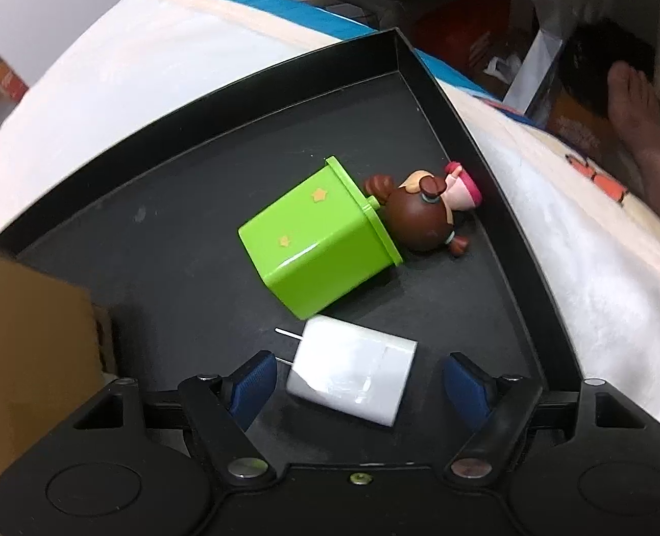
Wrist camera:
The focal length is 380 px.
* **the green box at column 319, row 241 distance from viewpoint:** 0.136 m
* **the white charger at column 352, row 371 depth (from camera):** 0.144 m
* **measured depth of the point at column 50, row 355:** 0.129 m
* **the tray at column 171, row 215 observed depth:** 0.211 m
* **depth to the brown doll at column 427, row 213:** 0.147 m
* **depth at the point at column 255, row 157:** 0.210 m
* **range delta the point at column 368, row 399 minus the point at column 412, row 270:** -0.031 m
